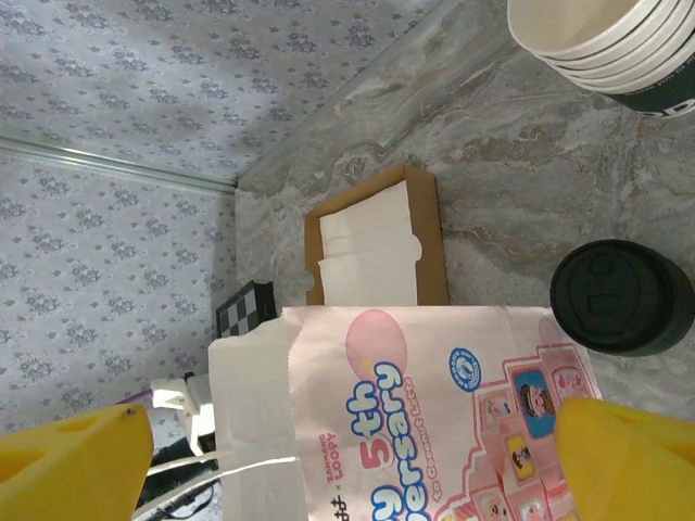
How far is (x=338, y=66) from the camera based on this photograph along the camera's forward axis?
0.683 m

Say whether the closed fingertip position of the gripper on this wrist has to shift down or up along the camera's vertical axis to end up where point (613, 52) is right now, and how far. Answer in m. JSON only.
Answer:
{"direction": "up", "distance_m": 0.153}

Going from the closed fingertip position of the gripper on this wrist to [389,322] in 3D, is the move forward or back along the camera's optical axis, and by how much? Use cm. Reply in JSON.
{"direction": "forward", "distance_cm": 15.5}

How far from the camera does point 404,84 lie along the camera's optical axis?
0.592 metres

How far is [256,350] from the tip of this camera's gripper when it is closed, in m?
0.187

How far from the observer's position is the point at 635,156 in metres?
0.361

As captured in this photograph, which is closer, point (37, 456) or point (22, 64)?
point (37, 456)

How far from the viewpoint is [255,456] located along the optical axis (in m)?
0.275

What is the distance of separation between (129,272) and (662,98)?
900mm

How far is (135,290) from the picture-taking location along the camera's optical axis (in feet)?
2.865

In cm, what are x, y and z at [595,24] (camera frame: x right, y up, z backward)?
(13.3, 12.7, -22.6)

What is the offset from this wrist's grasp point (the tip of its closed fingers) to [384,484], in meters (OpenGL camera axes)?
(0.016, -0.074, -0.112)

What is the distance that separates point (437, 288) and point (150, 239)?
0.689 metres

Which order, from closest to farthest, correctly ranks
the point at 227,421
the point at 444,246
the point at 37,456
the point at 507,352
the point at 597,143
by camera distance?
1. the point at 37,456
2. the point at 227,421
3. the point at 507,352
4. the point at 597,143
5. the point at 444,246

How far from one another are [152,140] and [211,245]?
0.881 feet

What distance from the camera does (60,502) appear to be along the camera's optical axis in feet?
0.219

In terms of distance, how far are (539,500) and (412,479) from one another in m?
0.107

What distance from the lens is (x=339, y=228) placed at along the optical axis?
63.6 centimetres

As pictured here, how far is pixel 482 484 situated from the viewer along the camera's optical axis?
9.44 inches

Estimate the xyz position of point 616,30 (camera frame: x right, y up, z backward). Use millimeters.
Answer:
(141, 121, -221)

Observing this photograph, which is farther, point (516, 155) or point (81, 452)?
point (516, 155)

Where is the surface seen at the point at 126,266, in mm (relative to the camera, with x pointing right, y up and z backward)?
(-461, -11, -873)

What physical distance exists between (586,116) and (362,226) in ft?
0.991

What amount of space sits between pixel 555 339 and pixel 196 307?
0.786 metres

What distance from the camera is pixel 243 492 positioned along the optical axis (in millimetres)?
264

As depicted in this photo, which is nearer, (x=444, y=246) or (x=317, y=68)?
(x=444, y=246)

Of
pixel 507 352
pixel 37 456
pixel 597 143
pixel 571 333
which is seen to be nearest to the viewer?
pixel 37 456
